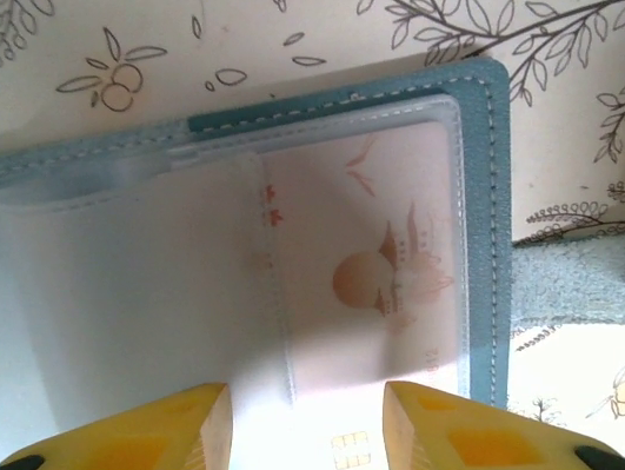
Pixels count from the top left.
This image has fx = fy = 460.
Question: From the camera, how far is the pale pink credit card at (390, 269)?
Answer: 9.4cm.

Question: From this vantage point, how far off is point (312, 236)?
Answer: 8.9cm.

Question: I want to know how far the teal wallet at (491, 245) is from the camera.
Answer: 9.7cm.

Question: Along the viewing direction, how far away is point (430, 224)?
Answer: 9.2cm.

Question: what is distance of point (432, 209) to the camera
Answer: 9.1cm.

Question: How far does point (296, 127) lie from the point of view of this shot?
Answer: 8.3cm.

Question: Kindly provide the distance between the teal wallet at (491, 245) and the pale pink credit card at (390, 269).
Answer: 2.3cm.

